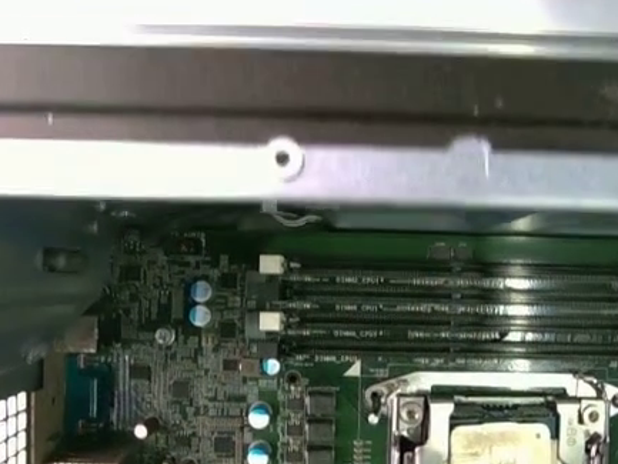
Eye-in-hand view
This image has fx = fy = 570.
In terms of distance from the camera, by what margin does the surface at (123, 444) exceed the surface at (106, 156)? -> 129 millimeters.
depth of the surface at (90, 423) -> 204 millimeters.
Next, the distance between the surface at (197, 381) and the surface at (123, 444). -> 34 millimeters.
